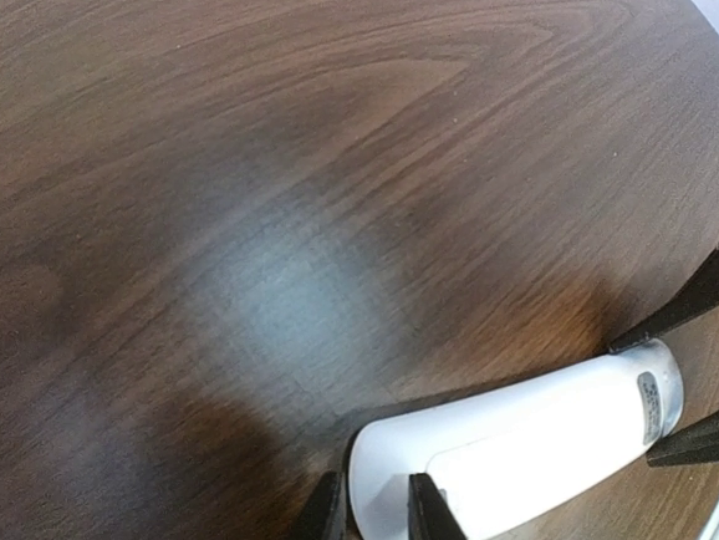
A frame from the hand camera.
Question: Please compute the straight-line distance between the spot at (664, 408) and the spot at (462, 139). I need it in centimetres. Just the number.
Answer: 13.2

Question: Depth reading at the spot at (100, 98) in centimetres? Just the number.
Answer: 12.3

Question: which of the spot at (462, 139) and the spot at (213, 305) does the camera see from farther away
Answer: spot at (462, 139)

